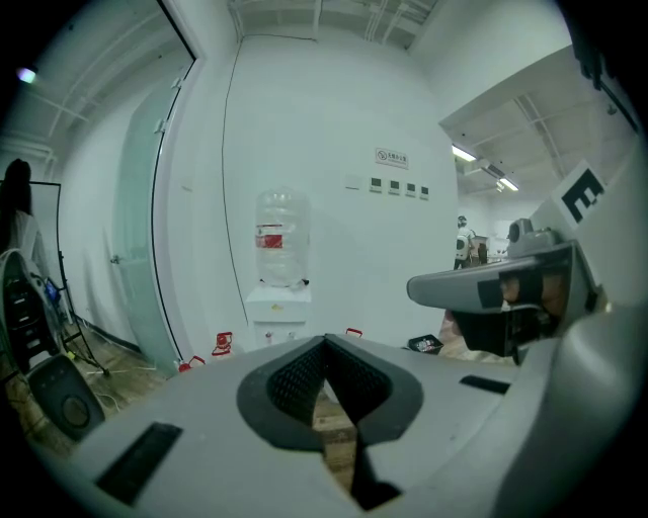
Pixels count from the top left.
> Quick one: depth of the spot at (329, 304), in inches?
Estimated at 38.1in.
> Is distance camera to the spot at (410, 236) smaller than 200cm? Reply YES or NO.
YES.
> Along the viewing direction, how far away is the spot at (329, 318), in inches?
It's roughly 38.8in from the lens.
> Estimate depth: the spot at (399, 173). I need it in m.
0.895m.
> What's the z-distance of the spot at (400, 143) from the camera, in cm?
Somewhere near 85.8cm.
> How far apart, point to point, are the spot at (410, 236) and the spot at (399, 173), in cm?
Around 44.1cm, point to point.
